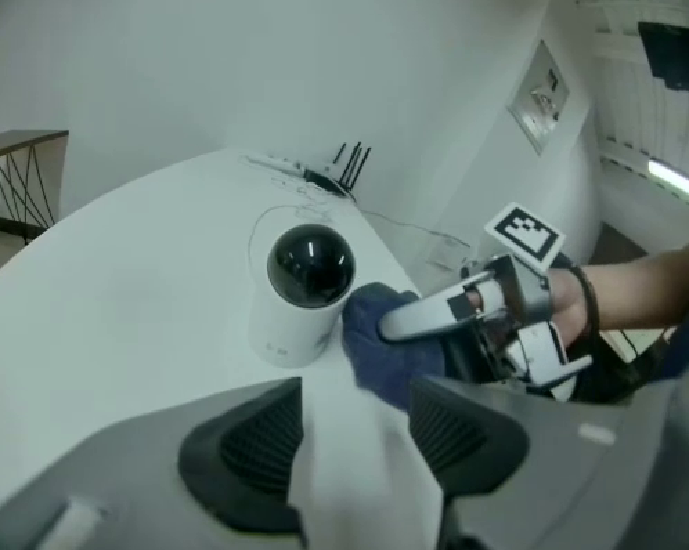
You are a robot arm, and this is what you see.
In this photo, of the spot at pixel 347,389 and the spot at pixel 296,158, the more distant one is the spot at pixel 296,158.
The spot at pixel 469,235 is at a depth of 1170 millimetres.
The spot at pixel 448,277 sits 1356 millimetres from the camera.
